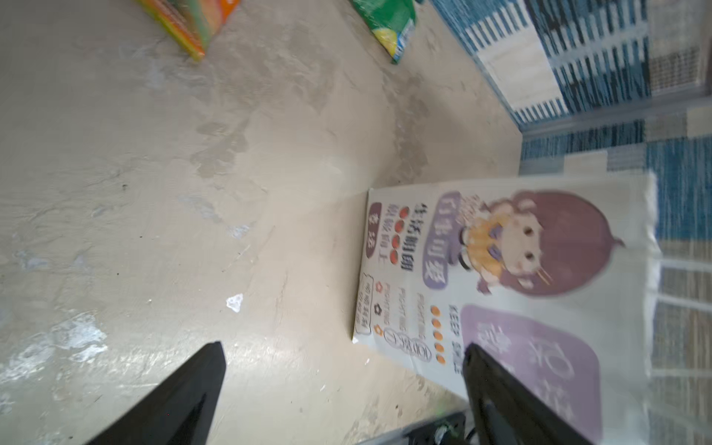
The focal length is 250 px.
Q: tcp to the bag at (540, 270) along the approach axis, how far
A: Roughly 7.4 centimetres ahead of the tips.
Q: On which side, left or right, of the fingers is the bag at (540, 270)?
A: Should be right.
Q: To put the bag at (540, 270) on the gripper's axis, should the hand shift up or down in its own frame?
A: It's down.
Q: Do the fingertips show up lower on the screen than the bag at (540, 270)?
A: Yes.
